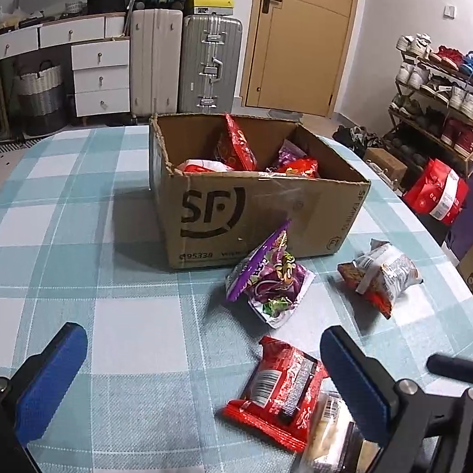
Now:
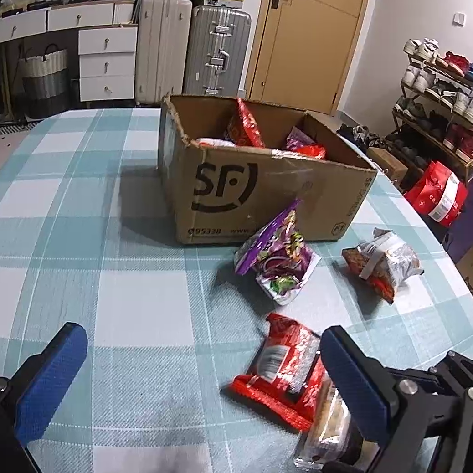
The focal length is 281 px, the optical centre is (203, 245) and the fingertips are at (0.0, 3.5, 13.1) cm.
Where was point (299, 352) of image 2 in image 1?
[292, 376]
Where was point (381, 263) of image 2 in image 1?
[377, 277]
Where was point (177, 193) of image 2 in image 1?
[165, 221]
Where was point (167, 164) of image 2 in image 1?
[156, 187]
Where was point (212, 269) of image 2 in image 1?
[205, 293]
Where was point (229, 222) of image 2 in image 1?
[220, 245]
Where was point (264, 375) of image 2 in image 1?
[256, 400]
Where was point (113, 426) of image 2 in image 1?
[112, 451]
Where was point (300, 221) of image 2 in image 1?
[292, 239]
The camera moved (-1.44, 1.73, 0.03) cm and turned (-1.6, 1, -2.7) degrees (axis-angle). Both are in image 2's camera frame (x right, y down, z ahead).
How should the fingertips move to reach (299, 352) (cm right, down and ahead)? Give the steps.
In image 1: (292, 376)
Lens distortion: large, but it has little effect on this depth
With the camera's turn undone = (292, 376) rotated by (1.6, -1, 2.7) degrees = (280, 370)
Shift in x = 280 - 299 = -19 px
Pixels from centre = 280 - 203 = 77 px
Depth = (focal length × move right - pixels from centre × move ahead) / shift = (281 × (-1.44) - 77 × 0.03) / (-19) = (-404.64 - 2.31) / (-19) = -406.95 / (-19) = 21.4 cm
Right of the camera ≈ 8.1 cm
Down from the camera ≈ 8.9 cm
Offset = (right, down, depth) - fingertips = (8.1, 8.9, 21.4) - (0.0, 3.5, 13.1) = (8.1, 5.4, 8.3) cm
If I closed now, would that point be between the fingertips? no
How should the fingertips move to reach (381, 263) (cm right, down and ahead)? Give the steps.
In image 1: (377, 277)
Lens distortion: too large to triangulate
Estimated depth ≈ 27.7 cm
Right of the camera ≈ 20.6 cm
Down from the camera ≈ 2.0 cm
Offset = (right, down, depth) - fingertips = (20.6, 2.0, 27.7) - (0.0, 3.5, 13.1) = (20.6, -1.5, 14.6) cm
If I closed now, would that point be between the fingertips? no
